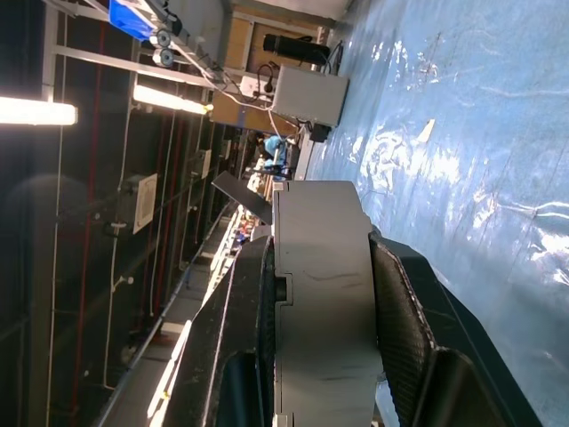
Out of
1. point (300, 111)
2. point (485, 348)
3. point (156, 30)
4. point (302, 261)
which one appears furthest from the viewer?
point (300, 111)

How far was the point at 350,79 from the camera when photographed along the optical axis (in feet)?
3.020

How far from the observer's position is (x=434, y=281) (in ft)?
0.224

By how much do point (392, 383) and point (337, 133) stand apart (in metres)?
0.931

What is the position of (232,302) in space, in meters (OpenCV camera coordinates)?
(-0.009, 0.017, 0.067)

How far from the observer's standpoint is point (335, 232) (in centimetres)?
8.9

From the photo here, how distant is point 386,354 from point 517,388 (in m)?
0.024

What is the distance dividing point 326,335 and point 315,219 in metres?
0.029

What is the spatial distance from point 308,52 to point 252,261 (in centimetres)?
125.0

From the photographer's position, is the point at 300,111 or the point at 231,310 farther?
the point at 300,111

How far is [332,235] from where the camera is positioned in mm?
88

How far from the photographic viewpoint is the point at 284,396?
85 millimetres

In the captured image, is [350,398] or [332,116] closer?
[350,398]

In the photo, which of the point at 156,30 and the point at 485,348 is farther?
the point at 156,30

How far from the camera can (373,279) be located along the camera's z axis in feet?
0.272

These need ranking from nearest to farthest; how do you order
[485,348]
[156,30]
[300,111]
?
[485,348] → [156,30] → [300,111]

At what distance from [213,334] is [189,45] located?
101.6cm

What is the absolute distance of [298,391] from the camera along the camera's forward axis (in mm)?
84

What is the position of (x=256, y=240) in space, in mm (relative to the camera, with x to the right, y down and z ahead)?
(-6, 6, 87)

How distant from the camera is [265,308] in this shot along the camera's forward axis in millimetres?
68

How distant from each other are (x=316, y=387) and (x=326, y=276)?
1.08 inches

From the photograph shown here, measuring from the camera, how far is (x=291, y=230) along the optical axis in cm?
9.0

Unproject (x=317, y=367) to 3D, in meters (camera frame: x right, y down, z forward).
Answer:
(0.009, 0.036, 0.082)
